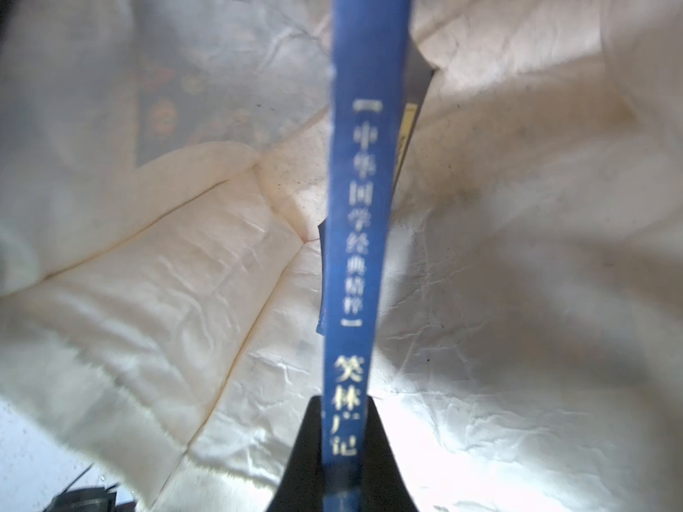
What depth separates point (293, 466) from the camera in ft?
0.223

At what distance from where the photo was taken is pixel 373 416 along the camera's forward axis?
0.084 meters

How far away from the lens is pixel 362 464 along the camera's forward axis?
0.229 feet

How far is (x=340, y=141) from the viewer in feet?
0.146

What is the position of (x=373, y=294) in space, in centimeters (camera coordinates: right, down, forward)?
(0.6, 0.7, 5.4)

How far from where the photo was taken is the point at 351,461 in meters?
0.070

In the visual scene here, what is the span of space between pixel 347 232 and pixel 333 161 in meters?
0.011

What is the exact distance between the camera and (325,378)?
6.1 cm

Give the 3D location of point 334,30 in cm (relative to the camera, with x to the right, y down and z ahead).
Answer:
(-0.1, -3.0, 4.0)

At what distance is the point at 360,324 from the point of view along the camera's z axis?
5.6 centimetres

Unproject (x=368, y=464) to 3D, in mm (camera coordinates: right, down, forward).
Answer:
(6, 46, 69)

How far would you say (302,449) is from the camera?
0.239 ft

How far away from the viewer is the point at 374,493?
0.062 m
